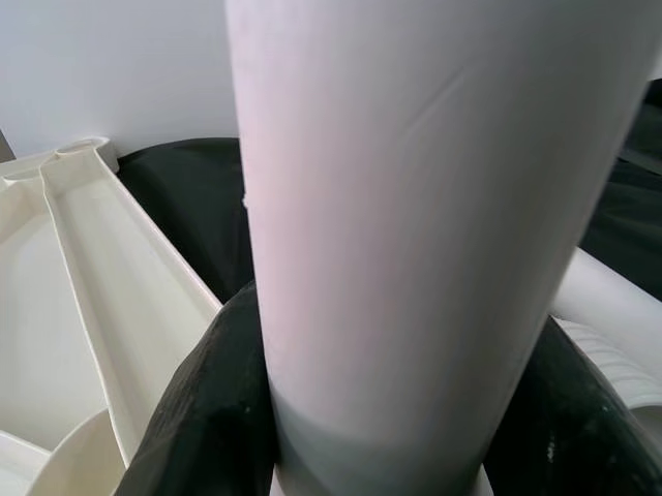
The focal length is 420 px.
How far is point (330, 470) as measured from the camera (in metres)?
0.06

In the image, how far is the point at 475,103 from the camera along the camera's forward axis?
42 mm

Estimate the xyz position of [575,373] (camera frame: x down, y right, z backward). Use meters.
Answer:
(0.019, 0.035, -0.060)

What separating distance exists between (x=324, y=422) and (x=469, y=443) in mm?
21

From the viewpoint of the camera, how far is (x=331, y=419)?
2.17 inches

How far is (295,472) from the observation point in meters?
0.06

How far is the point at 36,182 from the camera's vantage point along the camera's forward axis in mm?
394

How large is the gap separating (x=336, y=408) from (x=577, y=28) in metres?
0.05

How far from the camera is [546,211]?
1.93 inches

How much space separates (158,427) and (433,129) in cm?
5.1

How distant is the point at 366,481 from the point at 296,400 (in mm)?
15

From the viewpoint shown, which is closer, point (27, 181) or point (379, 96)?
point (379, 96)

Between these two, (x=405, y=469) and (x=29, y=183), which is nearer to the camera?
(x=405, y=469)

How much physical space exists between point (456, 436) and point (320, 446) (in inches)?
0.73

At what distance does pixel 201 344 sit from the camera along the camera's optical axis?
0.07 metres

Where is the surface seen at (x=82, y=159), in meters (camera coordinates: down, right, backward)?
(-0.085, -0.254, -0.429)

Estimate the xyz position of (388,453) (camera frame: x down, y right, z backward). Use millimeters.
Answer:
(28, 8, -56)

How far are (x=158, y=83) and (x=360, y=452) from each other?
544mm

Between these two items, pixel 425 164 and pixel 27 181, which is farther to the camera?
pixel 27 181

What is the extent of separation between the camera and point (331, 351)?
5.2cm

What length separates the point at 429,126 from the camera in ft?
0.14
